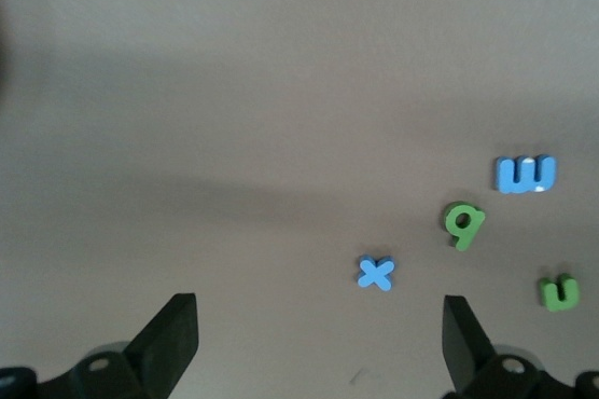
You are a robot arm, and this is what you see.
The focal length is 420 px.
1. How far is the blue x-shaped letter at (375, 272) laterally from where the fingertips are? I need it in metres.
right: 0.031 m
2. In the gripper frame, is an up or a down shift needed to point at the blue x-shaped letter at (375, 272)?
down
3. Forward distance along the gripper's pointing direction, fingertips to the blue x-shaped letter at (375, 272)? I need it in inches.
approx. 5.2 in
